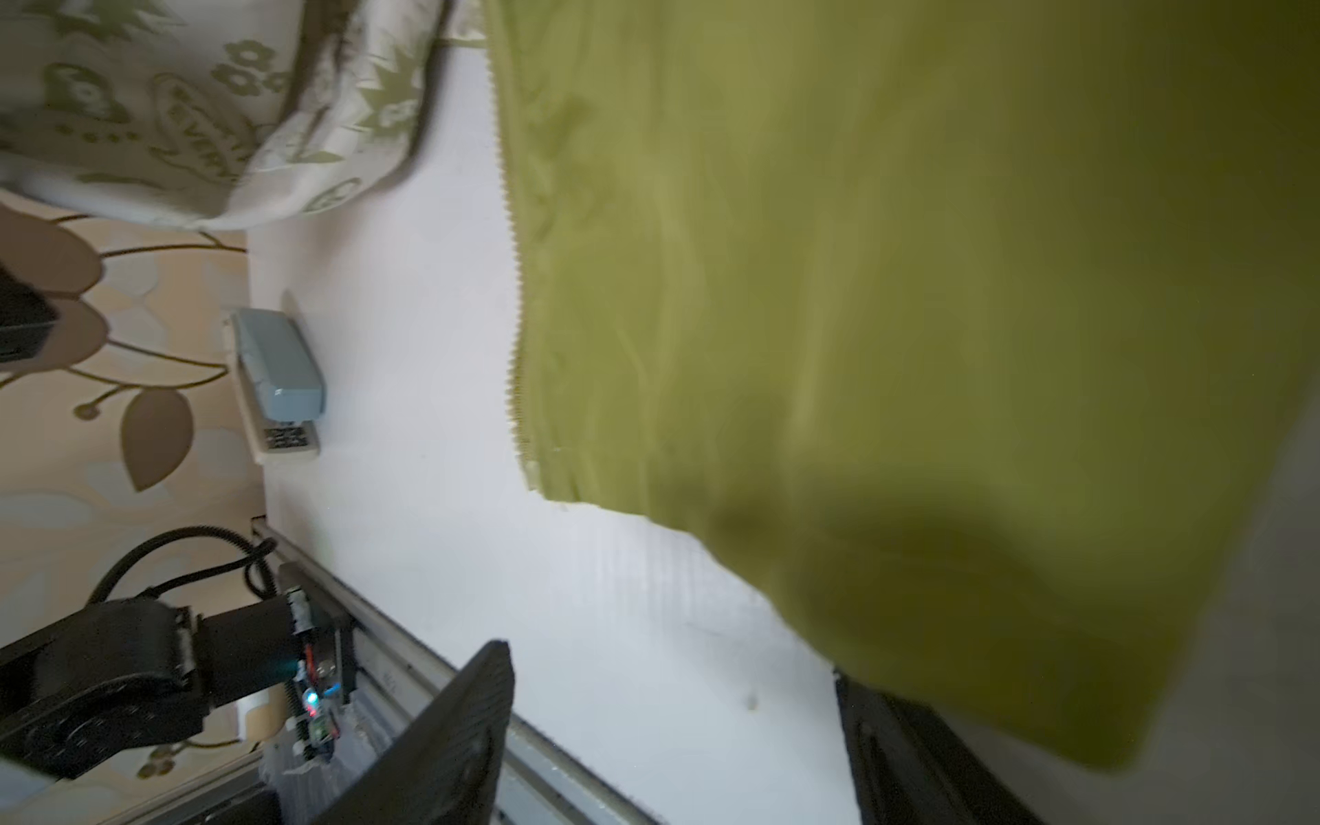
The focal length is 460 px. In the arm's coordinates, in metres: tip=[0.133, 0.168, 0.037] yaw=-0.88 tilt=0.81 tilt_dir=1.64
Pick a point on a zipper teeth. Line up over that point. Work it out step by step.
Zipper teeth: at (511, 405)
Where the gripper would land: (753, 607)
Error right in the image ≈ -0.107 m
Error up in the image ≈ 0.047 m
Image right, in the arm's axes = (cos(yaw), sin(yaw)) = (cos(-0.88), sin(-0.88)) = (0.637, -0.771)
Image up, in the arm's axes = (-sin(yaw), cos(yaw)) = (0.771, 0.637)
Move = error right × image right + error up × image up = -0.107 × (0.637, -0.771) + 0.047 × (0.771, 0.637) = (-0.032, 0.112) m
Goal = tip + move = (0.133, 0.168) + (-0.032, 0.112) = (0.101, 0.280) m
Distance to move = √((-0.032)² + 0.112²) = 0.116 m
Already lined up (within 0.02 m)? 0.116 ≥ 0.02, so no
